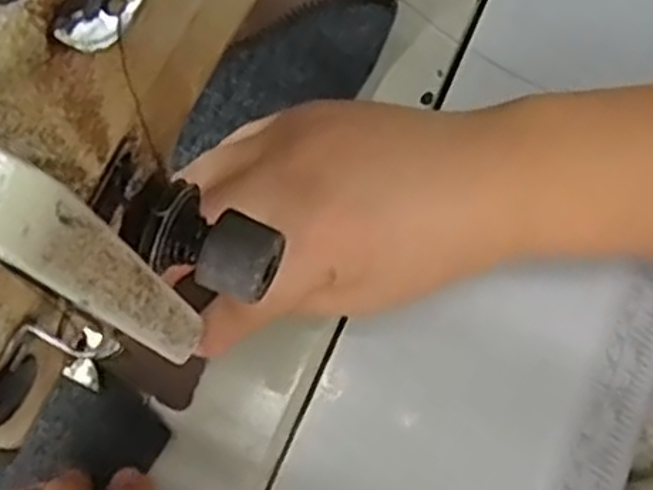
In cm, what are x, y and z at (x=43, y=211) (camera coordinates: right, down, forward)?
(-3.2, -0.4, 9.6)

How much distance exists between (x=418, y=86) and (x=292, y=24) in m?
0.06

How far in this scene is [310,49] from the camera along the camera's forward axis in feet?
1.16

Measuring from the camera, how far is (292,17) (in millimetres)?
357

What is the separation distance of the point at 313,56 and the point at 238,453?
15.9cm

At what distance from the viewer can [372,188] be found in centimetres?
26.8

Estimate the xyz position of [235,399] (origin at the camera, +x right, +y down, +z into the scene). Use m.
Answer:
(-0.034, 0.055, 0.324)

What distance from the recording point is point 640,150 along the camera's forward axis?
0.28 m

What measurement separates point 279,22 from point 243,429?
166 mm

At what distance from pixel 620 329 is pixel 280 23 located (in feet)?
0.61

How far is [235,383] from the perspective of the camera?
0.33 metres

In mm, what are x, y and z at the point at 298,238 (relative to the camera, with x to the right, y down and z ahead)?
(-9, -3, 267)

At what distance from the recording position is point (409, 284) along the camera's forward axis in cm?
28.1

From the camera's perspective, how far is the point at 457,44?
0.36m

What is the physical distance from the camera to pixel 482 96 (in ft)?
1.17

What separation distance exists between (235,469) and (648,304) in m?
0.17

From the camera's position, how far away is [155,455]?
318 mm
